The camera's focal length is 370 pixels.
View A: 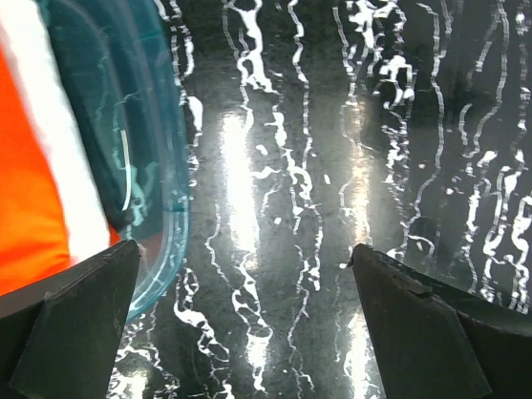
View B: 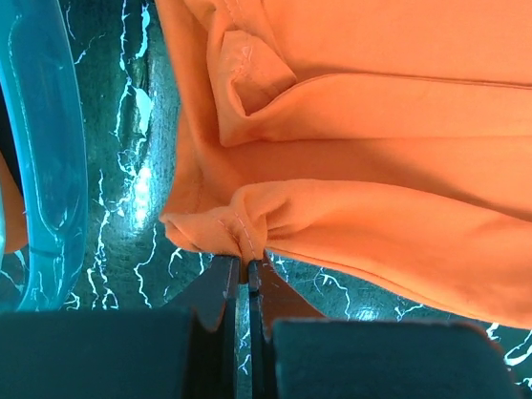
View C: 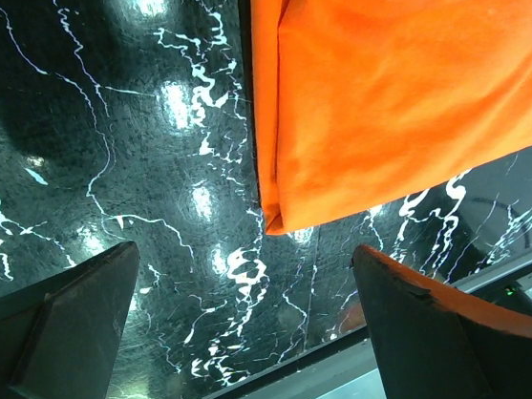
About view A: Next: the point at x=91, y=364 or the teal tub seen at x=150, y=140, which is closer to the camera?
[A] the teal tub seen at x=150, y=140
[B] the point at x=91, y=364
B

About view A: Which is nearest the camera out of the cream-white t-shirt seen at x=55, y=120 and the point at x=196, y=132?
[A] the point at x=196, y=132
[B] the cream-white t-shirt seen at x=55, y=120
B

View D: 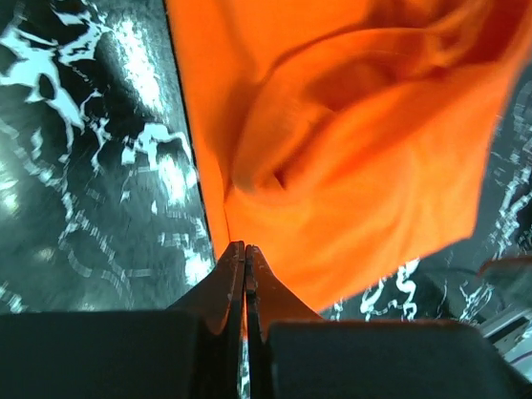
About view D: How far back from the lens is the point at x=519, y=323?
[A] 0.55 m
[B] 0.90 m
A

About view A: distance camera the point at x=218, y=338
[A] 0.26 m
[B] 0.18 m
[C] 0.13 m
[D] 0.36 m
D

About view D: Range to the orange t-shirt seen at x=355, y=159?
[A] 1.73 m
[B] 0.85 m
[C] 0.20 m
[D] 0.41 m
C

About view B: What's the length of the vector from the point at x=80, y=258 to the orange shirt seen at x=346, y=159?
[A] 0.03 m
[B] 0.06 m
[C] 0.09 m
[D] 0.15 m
D

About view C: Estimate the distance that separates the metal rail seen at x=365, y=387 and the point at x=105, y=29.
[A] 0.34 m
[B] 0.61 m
B

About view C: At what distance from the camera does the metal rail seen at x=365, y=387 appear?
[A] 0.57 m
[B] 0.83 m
A

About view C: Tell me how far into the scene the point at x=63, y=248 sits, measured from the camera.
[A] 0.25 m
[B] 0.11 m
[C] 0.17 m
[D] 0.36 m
C

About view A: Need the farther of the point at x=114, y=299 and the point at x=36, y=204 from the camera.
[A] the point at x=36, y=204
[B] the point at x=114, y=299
A

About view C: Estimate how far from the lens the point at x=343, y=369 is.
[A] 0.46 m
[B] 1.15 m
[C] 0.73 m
A

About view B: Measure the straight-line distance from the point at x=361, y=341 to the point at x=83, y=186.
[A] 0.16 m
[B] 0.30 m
A

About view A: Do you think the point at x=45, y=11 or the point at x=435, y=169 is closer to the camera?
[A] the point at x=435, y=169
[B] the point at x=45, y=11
B

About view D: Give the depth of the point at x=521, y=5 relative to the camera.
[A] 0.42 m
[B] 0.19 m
B

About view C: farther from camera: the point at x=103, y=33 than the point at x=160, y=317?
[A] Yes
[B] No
B

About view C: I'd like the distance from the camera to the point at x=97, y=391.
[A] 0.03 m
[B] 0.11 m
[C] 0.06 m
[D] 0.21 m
B

